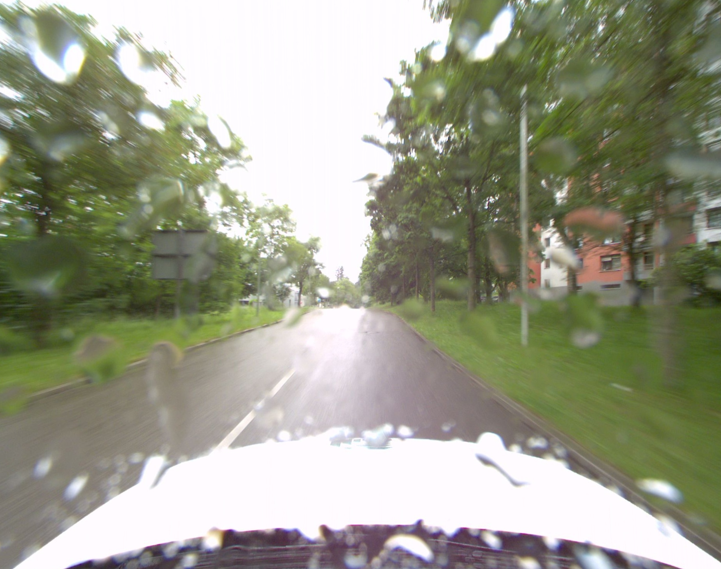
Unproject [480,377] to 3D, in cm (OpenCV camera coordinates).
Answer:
(206, 159, 648)

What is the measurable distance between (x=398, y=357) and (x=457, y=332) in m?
4.69

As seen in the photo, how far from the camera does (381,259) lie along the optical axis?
151 ft

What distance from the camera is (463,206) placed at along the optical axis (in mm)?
15557

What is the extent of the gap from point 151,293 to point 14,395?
35280 millimetres

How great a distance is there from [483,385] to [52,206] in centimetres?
1255

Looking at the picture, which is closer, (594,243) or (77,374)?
(77,374)

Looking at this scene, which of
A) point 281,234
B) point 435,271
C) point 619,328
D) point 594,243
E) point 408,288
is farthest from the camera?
point 408,288

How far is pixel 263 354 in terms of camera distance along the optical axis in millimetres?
9816

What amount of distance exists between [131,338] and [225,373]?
244 inches

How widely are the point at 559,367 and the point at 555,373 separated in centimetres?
33

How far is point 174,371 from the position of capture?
7623mm

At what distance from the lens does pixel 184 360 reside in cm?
891

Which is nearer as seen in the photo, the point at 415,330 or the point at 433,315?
the point at 415,330

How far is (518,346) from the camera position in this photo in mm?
8526

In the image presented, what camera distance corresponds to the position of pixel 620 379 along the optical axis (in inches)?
220

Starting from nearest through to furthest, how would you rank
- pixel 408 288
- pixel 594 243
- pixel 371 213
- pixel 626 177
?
1. pixel 626 177
2. pixel 594 243
3. pixel 371 213
4. pixel 408 288

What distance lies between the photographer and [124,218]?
20165 millimetres

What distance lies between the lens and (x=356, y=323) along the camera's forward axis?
21.8 m

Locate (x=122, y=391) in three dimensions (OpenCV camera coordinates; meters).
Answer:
(-3.79, 1.69, 5.91)

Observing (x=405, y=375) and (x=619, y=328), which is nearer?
(x=405, y=375)

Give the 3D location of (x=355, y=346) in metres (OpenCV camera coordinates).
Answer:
(-0.16, 1.86, 11.37)

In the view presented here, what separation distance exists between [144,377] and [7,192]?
857 cm
